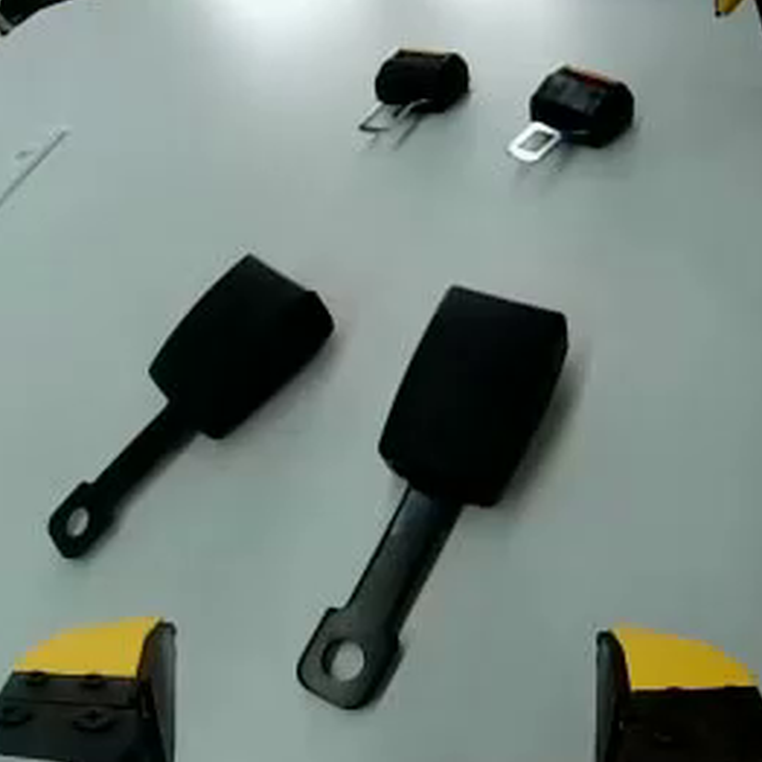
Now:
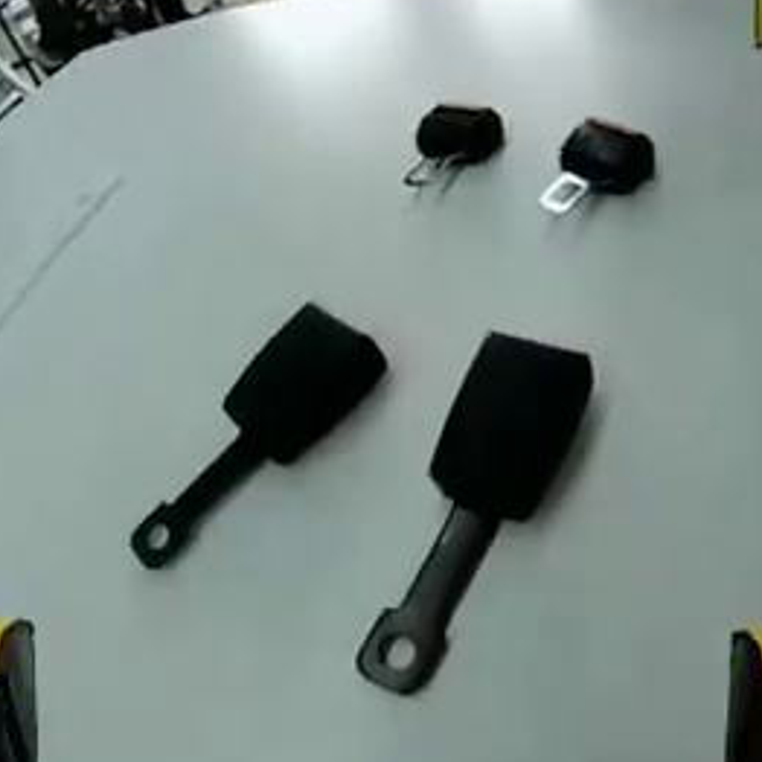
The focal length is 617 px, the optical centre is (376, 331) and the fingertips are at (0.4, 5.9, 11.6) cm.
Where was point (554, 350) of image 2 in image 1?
[524, 308]
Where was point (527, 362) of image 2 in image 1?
[494, 322]
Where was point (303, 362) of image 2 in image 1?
[240, 321]
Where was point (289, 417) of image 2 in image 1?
[223, 384]
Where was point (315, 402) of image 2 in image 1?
[253, 368]
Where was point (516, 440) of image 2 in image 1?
[480, 413]
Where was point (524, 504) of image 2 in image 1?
[490, 486]
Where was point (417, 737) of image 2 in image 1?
[364, 753]
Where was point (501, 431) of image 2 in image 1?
[464, 403]
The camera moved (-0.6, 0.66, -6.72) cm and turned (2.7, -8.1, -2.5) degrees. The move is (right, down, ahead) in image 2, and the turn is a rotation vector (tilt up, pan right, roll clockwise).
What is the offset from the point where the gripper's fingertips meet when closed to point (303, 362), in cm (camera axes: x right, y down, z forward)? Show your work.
Match in image 1: (240, 321)
Lens distortion: too large to triangulate
Depth by eye ≈ 29.0 cm
Right of the camera = (x − centre x) × depth / focal length = (303 − 376) × 29.0 / 617 = -3.4 cm
Down from the camera = (y − centre y) × depth / focal length = (362 − 331) × 29.0 / 617 = 1.5 cm
From the fingertips = (right, down, depth) − fingertips = (-3.4, 1.5, 29.0) − (0.4, 5.9, 11.6) = (-3.8, -4.4, 17.4) cm
Is that point where the fingertips would close? no
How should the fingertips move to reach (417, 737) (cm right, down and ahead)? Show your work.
Match in image 1: (364, 753)
Lens distortion: too large to triangulate
Depth by eye ≈ 19.5 cm
Right of the camera ≈ 1.5 cm
Down from the camera ≈ 15.2 cm
From the fingertips = (right, down, depth) − fingertips = (1.5, 15.2, 19.5) − (0.4, 5.9, 11.6) = (1.1, 9.3, 7.9) cm
Is that point where the fingertips would close? no
